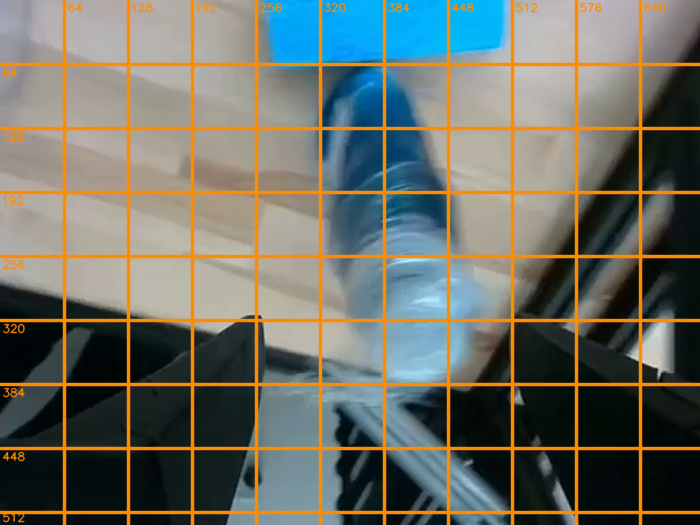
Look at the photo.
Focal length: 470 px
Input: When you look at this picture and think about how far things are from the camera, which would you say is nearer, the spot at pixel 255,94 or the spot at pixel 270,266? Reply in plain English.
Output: The spot at pixel 255,94 is closer to the camera.
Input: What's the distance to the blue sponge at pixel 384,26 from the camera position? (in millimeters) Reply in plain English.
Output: It's 205 millimeters away.
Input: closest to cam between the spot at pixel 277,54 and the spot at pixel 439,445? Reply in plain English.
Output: Looks like the spot at pixel 277,54.
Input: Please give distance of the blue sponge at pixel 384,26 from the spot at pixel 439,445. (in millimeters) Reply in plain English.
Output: 230 millimeters
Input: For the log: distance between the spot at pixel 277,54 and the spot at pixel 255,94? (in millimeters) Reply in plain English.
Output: Close to 28 millimeters.
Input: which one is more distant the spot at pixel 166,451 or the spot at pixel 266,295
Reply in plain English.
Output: The spot at pixel 266,295 is the farther one.
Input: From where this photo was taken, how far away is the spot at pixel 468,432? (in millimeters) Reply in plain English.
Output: Roughly 315 millimeters.
